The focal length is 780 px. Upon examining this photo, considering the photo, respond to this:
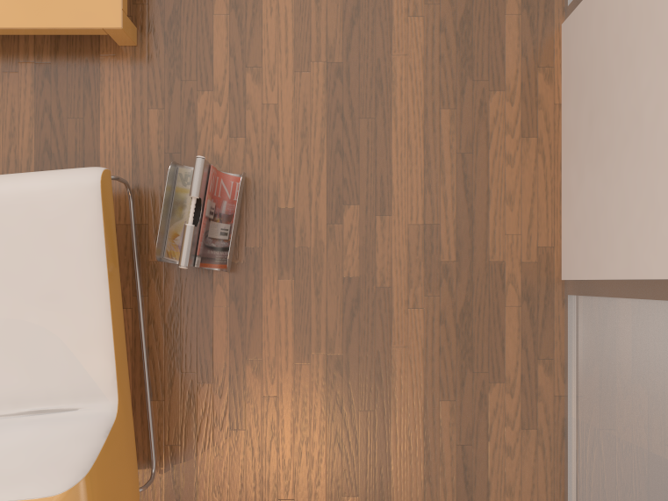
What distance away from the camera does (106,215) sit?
1.82 meters

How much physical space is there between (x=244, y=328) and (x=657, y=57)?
1.22 meters

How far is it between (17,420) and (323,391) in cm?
78

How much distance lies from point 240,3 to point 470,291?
1.01 meters

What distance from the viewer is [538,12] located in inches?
84.9

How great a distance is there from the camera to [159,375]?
2.12m

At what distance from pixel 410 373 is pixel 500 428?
0.29 meters

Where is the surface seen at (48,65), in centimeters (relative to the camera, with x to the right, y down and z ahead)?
(-78, -51, 216)

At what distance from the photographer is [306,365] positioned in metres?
2.12

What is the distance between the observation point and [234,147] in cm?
215

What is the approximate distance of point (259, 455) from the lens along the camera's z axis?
2.11 m

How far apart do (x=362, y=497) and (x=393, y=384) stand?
32 centimetres

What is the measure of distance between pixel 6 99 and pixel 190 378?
916 mm

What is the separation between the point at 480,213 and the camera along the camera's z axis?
84.1 inches

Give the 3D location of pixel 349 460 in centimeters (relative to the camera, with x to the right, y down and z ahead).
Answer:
(4, 57, 211)

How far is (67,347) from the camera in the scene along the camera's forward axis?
177 centimetres

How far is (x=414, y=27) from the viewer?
84.9 inches

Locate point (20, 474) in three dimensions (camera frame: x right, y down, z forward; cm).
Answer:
(-62, 44, 153)
